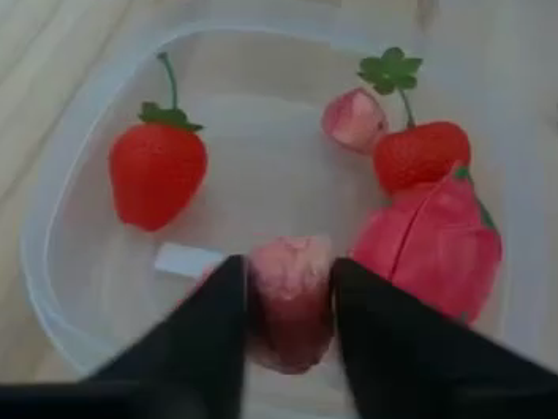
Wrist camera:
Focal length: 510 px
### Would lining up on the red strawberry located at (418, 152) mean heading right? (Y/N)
Y

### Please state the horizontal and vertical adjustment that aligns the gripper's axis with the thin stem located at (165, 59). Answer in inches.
1.7 inches left, 1.4 inches up

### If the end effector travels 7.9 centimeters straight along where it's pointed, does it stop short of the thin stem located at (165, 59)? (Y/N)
Y

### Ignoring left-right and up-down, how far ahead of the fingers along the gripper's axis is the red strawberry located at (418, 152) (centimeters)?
Approximately 9.9 centimeters

